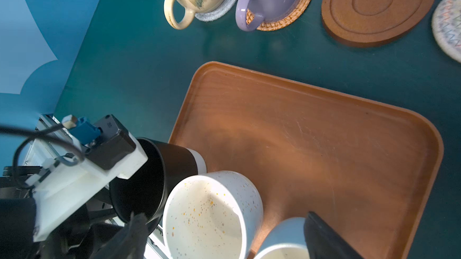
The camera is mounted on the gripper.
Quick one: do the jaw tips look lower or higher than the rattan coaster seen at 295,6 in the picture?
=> In the picture, the jaw tips appear lower than the rattan coaster seen at 295,6.
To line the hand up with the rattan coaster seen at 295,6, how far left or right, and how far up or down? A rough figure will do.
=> The move is 0.11 m to the right and 0.11 m up.
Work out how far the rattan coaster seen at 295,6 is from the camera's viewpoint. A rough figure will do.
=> Somewhere near 0.26 m.
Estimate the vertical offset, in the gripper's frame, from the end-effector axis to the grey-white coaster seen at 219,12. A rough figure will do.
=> In the tool frame, the vertical correction needed to align with the grey-white coaster seen at 219,12 is 0.11 m up.
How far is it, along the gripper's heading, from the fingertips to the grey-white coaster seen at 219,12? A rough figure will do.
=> About 0.30 m, forward only.
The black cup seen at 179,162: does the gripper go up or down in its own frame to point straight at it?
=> For pointing at the black cup seen at 179,162, the required vertical shift in the gripper's frame is down.
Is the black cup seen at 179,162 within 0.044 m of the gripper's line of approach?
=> no
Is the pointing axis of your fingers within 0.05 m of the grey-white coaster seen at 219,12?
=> no
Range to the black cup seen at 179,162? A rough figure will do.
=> Looks like 0.22 m.
